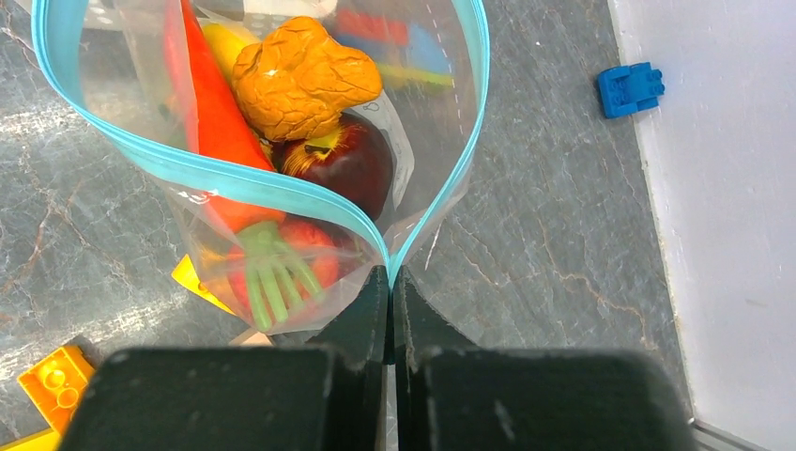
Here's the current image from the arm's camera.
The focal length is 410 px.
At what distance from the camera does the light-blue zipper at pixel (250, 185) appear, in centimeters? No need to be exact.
Approx. 13 centimeters.
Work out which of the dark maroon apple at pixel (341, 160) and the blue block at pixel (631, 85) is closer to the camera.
The dark maroon apple.
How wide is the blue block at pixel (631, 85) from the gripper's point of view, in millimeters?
Approx. 53 millimeters.
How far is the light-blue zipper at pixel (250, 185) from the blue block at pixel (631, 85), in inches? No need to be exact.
Approx. 19 inches.
